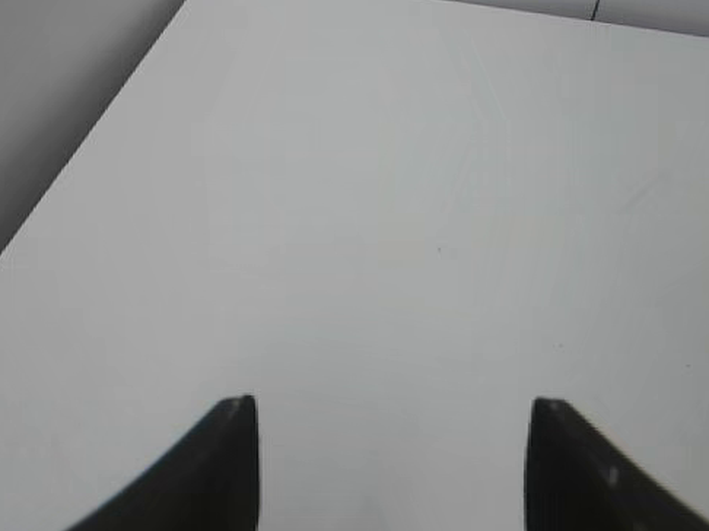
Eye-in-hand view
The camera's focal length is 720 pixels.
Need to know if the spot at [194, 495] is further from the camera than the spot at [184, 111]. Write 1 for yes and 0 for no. 0
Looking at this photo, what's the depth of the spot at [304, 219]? roughly 47.1 cm
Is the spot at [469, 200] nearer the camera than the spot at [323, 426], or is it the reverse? the spot at [323, 426]
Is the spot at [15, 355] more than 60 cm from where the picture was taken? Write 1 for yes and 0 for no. 0
